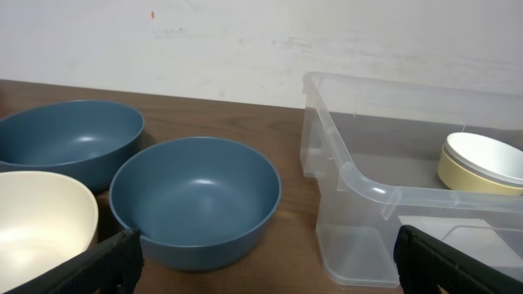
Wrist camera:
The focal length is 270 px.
<question>Tell me whether the white bowl at x=47, y=202 is left or right of the end effector.</question>
<answer>Looks like left.</answer>
<question>Is the gripper going to be short of the white bowl at x=47, y=202 even after moving 0.07 m in the direction it points? (yes/no)</question>
<answer>yes</answer>
